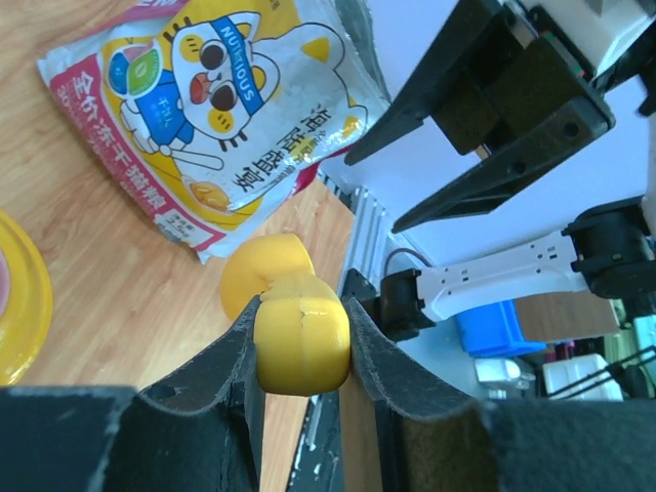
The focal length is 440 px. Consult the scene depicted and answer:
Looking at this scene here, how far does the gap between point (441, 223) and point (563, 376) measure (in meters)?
3.157

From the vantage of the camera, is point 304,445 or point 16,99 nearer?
point 16,99

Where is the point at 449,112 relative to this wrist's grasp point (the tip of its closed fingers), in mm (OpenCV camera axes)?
(88, -108, 149)

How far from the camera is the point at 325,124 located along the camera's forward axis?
1.318 ft

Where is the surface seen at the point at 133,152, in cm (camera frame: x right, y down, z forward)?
(-18.7, -9.0, 41.7)

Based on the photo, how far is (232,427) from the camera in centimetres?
6.6

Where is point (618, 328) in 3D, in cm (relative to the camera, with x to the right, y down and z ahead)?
(208.2, 59.3, 323.4)

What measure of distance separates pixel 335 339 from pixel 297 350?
10 millimetres

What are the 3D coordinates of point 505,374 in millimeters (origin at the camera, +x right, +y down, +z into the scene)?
(401, 291, 1011)

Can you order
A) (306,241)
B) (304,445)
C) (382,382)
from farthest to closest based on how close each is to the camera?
(306,241)
(304,445)
(382,382)

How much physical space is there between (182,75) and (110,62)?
0.246 ft

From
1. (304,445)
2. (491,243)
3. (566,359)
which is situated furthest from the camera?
(566,359)

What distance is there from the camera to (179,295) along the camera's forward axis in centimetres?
50.1

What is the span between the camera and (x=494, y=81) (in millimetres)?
262

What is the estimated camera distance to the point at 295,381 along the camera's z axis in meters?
0.111

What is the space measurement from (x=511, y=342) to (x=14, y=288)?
853mm

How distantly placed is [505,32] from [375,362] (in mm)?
229

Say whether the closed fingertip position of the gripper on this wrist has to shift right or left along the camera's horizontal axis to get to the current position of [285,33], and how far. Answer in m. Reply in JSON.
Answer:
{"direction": "left", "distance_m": 0.026}

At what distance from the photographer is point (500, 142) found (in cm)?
28.9

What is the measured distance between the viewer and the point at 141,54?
386 millimetres

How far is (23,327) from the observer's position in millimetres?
348

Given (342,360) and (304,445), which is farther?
(304,445)

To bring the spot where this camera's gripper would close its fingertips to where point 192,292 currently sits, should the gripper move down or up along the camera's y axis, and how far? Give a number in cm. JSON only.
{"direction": "down", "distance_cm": 3.6}

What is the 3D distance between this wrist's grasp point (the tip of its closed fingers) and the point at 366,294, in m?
0.628

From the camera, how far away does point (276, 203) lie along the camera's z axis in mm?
474

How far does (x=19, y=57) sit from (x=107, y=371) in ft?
1.129

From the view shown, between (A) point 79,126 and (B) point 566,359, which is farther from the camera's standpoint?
(B) point 566,359
